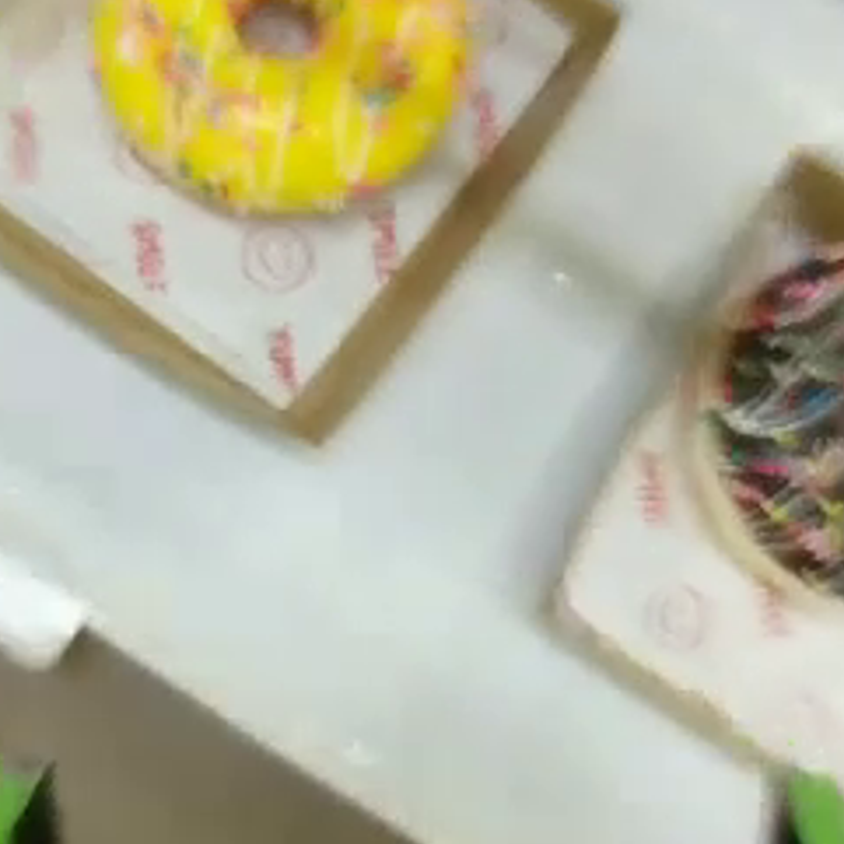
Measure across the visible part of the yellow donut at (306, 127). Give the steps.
Real size ≈ 9.2 cm
Opposite edges: (96, 40), (467, 40)
Size in the image = 467 - 96 = 371 px
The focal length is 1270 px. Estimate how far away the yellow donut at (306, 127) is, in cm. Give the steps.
Distance = focal length * real size / size in the image = 1270 * 9.2 / 371 = 31.5 cm
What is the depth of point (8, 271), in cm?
31.1
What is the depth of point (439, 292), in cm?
30.8
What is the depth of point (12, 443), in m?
0.305
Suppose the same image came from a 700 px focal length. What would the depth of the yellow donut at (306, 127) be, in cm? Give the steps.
Distance = focal length * real size / size in the image = 700 * 9.2 / 371 = 17.4 cm
